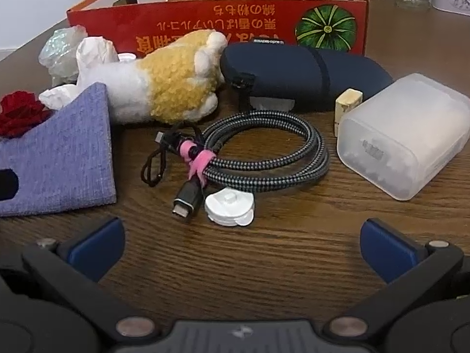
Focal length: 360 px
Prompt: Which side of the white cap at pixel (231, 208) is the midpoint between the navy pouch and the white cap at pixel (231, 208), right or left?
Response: right

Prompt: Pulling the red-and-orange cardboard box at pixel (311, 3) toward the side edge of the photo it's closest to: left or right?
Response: right

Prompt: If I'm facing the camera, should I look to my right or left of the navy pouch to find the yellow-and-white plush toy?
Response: right

